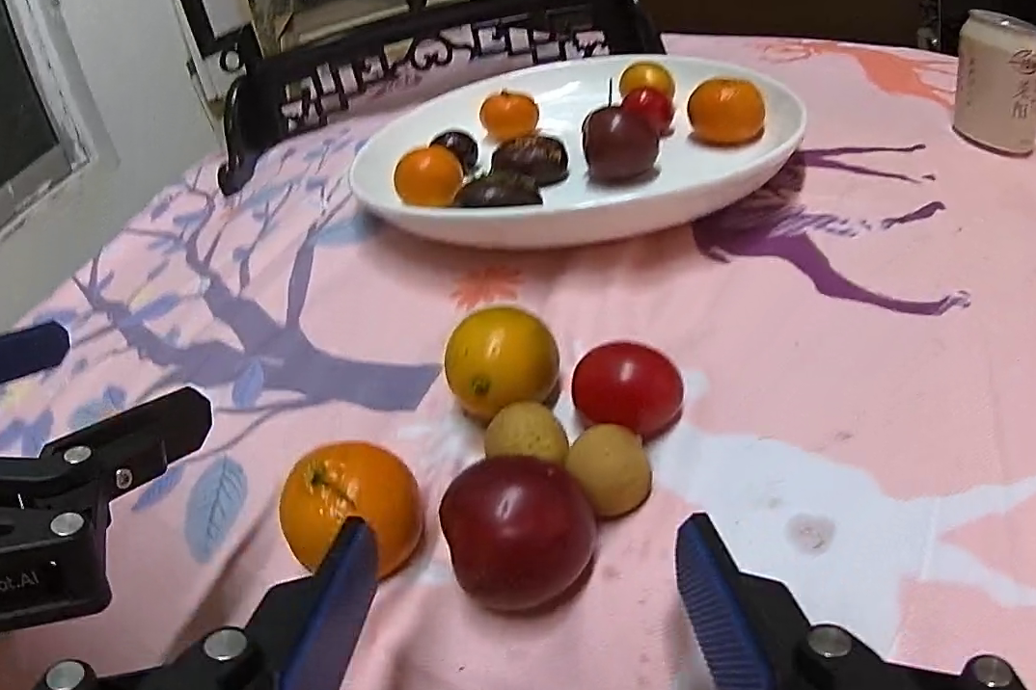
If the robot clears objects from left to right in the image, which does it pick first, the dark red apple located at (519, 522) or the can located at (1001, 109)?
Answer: The dark red apple
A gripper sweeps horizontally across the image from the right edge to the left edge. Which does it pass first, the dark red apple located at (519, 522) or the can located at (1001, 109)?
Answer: The can
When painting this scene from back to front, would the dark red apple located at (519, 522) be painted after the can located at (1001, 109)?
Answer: Yes
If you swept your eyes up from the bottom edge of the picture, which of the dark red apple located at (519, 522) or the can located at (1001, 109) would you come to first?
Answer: The dark red apple
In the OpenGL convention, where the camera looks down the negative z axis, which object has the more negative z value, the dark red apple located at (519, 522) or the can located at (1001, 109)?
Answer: The can
